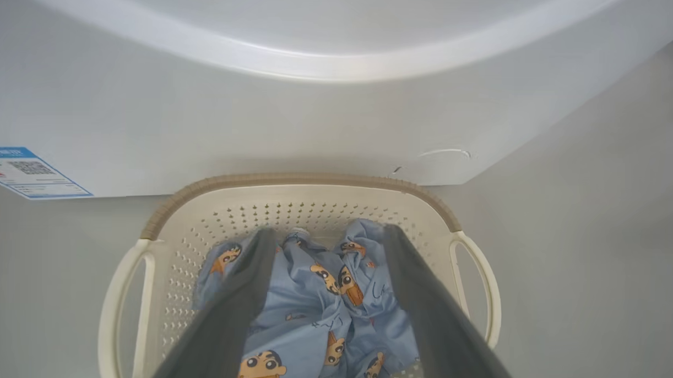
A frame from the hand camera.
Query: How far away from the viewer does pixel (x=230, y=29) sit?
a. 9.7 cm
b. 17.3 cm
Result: b. 17.3 cm
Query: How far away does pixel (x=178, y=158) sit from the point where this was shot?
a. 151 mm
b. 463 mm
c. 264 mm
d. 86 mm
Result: c. 264 mm
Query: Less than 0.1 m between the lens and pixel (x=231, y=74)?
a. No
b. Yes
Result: a. No
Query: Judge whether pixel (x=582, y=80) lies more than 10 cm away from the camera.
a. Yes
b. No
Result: a. Yes
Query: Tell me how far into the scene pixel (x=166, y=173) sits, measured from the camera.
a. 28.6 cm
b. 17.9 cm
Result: a. 28.6 cm
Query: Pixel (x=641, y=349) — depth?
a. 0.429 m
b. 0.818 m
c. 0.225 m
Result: a. 0.429 m
